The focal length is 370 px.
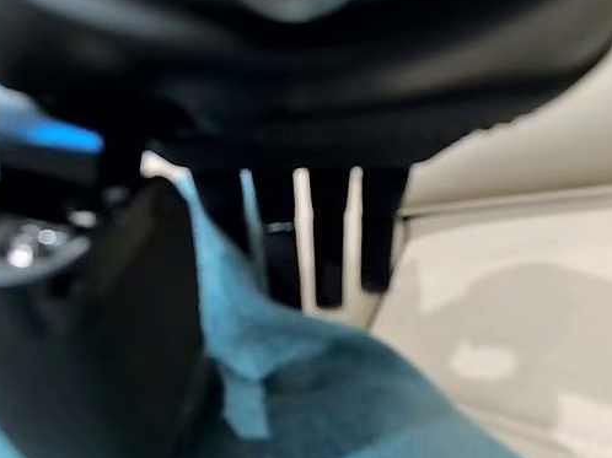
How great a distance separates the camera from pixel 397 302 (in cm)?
32.1

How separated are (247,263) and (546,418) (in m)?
0.20

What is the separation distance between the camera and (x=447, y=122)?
62 mm

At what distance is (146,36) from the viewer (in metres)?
0.05

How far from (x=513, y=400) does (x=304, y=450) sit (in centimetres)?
19.5

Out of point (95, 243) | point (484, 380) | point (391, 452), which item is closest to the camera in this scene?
point (95, 243)

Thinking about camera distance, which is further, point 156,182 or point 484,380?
point 484,380

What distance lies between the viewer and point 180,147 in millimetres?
65

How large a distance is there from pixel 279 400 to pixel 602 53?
89 millimetres

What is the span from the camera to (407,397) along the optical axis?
0.291 ft

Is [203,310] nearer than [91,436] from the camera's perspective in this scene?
No

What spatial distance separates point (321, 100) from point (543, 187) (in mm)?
313

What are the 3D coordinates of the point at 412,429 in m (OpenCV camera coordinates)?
(0.025, 0.047, 0.084)

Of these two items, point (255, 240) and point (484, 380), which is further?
point (484, 380)

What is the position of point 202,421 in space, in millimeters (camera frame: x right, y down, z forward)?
(-21, 40, 76)

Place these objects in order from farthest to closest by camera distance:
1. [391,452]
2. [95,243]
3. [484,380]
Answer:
[484,380]
[391,452]
[95,243]

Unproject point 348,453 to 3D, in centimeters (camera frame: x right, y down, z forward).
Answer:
(0.9, 4.8, 7.8)

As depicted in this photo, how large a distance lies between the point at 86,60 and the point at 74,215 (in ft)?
0.07

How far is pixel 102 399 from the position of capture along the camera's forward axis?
55 mm

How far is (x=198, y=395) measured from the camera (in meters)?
0.07

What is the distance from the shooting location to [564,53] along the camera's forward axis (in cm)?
5.4

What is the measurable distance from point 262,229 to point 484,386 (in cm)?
20.9

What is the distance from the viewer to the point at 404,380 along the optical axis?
0.09 metres
